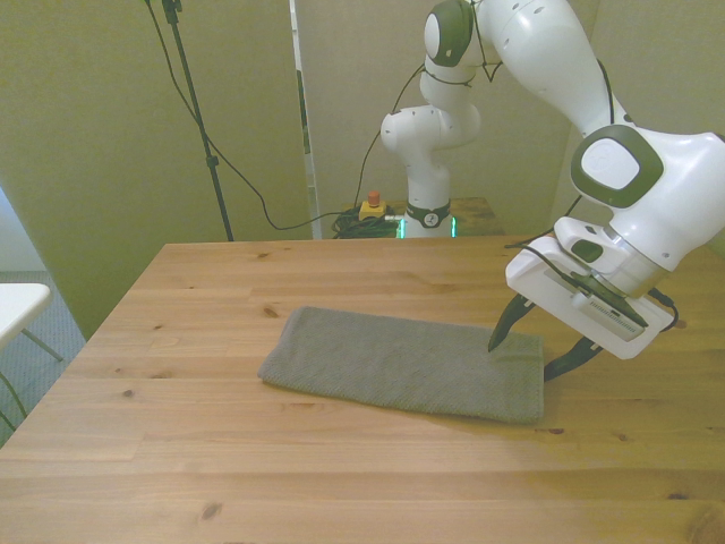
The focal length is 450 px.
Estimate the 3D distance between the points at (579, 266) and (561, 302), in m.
0.055
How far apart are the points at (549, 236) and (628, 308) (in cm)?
12.8
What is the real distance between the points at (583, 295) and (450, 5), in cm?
51.2
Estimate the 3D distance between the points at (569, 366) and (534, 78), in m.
0.406
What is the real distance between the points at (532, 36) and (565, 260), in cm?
31.9
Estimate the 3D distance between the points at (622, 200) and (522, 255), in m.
0.123
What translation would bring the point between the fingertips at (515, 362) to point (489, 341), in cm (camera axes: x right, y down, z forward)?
-3.8, -2.9, -0.4
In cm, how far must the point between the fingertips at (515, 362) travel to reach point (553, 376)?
5.1
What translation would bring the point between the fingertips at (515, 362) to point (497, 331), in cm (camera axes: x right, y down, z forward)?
-3.1, -4.5, -1.7
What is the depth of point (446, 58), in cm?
76.4
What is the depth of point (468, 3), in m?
0.709
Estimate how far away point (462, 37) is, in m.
0.728
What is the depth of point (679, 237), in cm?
47.3
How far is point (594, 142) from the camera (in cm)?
53.0
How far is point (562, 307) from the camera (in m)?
0.559
